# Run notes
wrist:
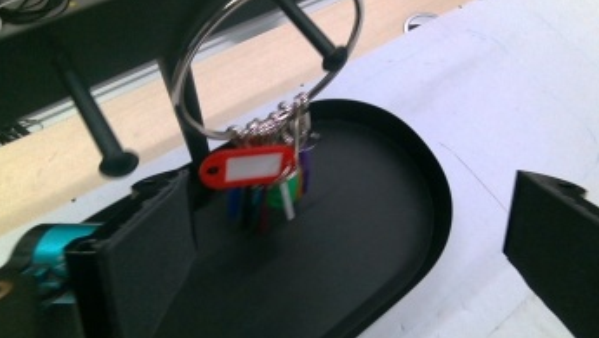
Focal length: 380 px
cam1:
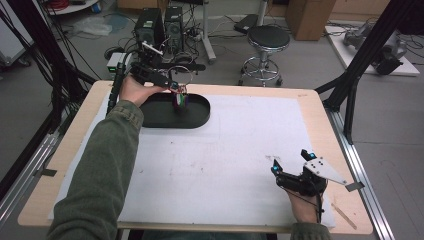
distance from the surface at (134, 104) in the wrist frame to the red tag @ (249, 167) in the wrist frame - 0.197 meters.
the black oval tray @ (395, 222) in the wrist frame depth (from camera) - 0.285 meters.
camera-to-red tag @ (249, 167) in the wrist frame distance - 0.184 meters.
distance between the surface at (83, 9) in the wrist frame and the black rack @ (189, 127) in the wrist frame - 0.097 meters.
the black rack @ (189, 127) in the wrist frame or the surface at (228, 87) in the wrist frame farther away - The surface at (228, 87) in the wrist frame.
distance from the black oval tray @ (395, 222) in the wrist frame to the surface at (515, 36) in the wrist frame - 0.248 meters.
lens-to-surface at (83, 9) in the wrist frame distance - 0.099 meters.
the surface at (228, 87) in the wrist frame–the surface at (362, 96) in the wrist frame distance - 0.121 meters.
